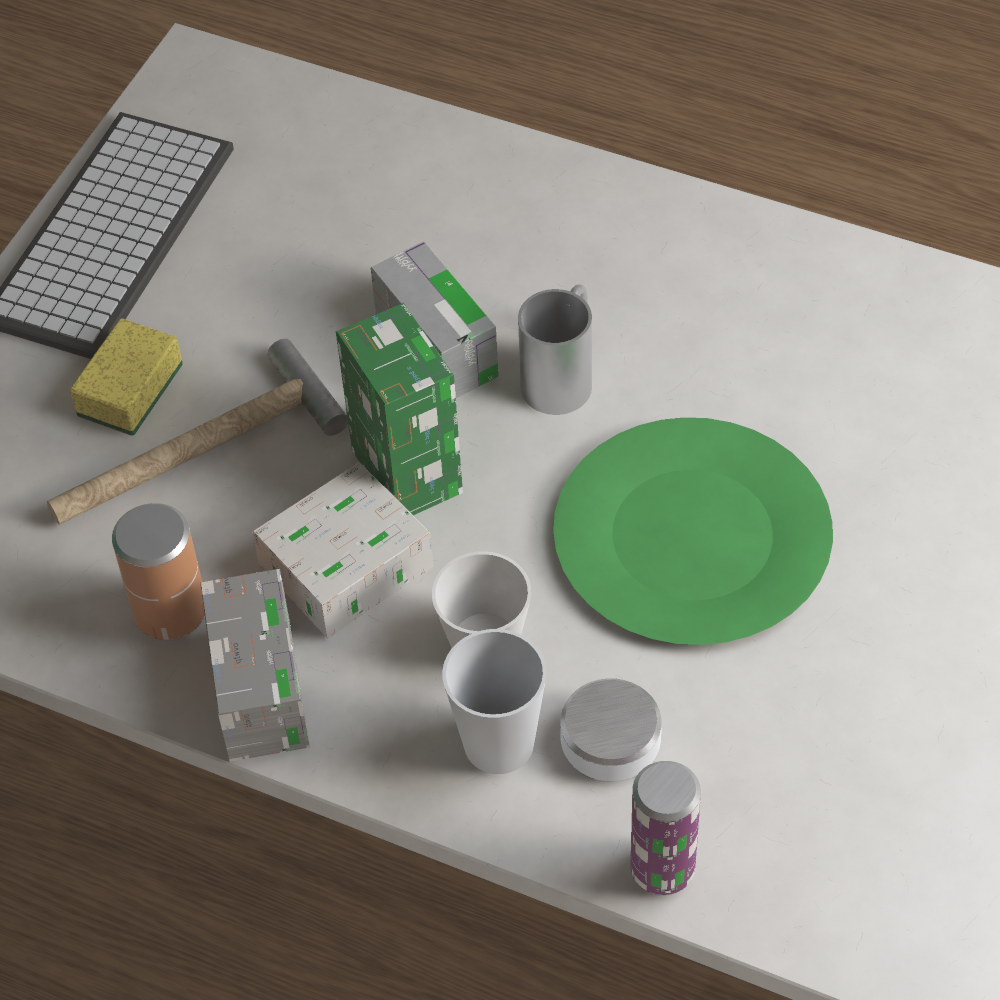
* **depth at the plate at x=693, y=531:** 2.1 m
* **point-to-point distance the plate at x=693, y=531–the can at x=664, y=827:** 0.4 m
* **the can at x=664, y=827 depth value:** 1.8 m
